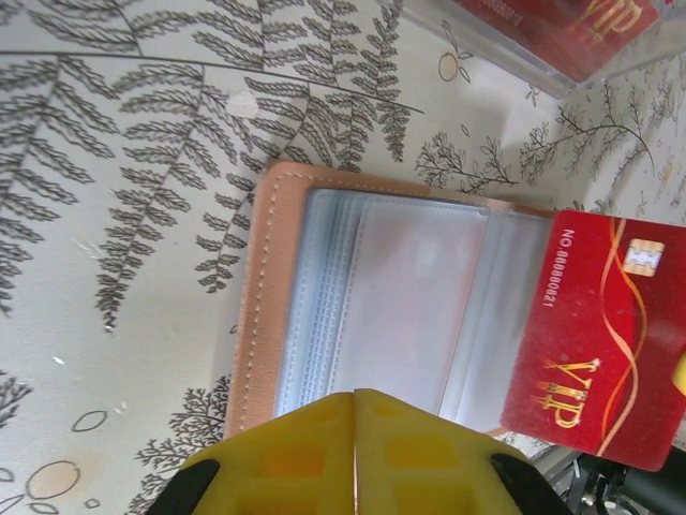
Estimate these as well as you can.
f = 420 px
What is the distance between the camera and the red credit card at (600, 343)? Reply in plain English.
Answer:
It's roughly 5.2 inches from the lens.
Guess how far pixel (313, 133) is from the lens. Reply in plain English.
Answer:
Estimated at 4.1 inches.
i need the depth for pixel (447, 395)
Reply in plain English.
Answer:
That's 6.0 inches.
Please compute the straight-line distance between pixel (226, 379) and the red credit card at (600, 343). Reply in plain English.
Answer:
Around 4.5 inches, point to point.
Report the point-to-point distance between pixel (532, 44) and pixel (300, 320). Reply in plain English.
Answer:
4.4 inches
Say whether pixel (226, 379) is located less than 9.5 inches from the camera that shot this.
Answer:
yes
